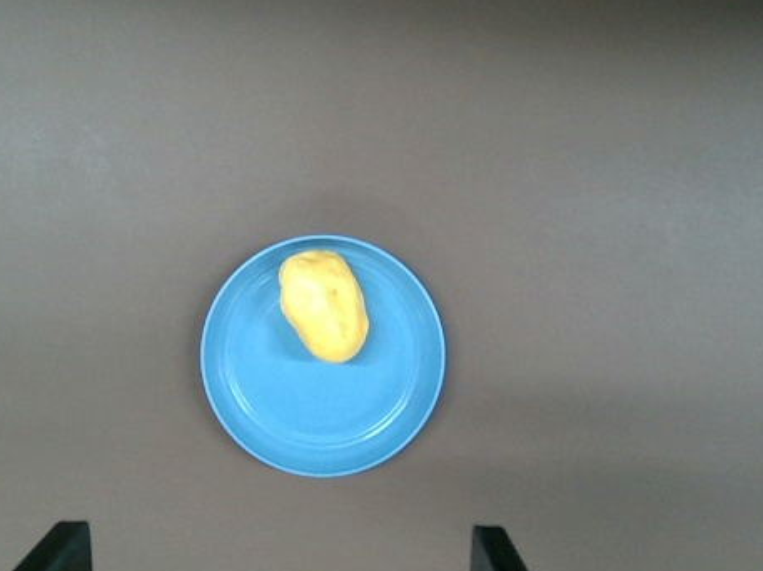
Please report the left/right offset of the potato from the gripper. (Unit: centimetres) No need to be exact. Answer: right 1
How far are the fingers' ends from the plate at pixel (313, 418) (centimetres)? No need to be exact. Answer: 38
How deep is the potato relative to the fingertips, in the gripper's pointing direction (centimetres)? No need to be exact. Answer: 33
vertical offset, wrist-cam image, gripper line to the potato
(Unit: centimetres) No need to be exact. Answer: up 2
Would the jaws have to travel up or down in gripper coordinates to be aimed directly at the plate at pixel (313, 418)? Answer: down
